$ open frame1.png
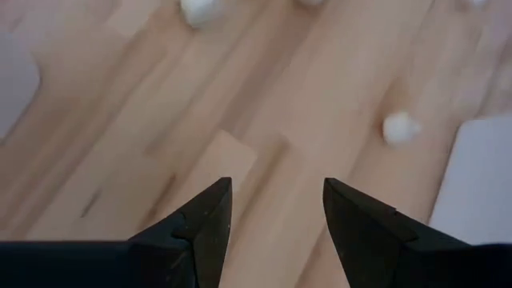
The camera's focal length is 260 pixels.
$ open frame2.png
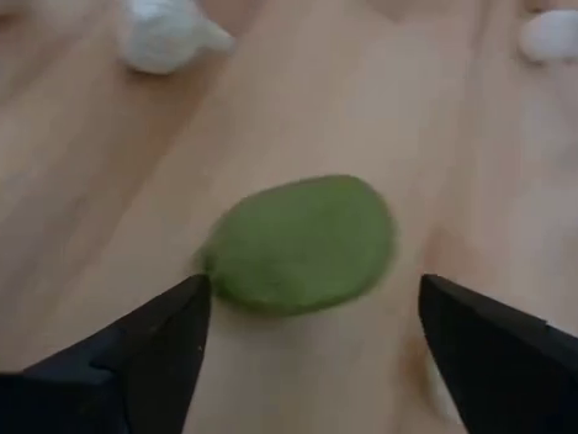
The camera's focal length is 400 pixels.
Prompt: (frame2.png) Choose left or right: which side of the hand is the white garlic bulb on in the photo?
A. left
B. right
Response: A

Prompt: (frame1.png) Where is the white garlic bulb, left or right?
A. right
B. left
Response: A

